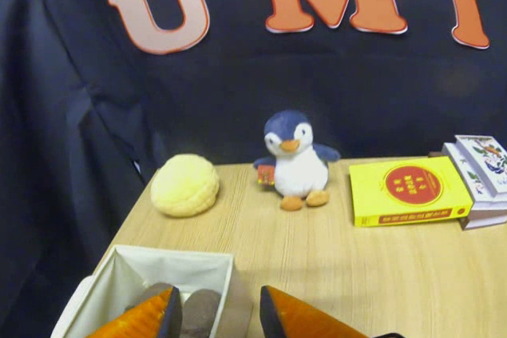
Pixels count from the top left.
Estimate the yellow bun-shaped plush at (x=184, y=184)'s real width, not how big it looks in the image. Tell me briefly.
Around 16 cm, I'd say.
How far back from the lens is the yellow bun-shaped plush at (x=184, y=184)? Tell me briefly.
Close to 58 cm.
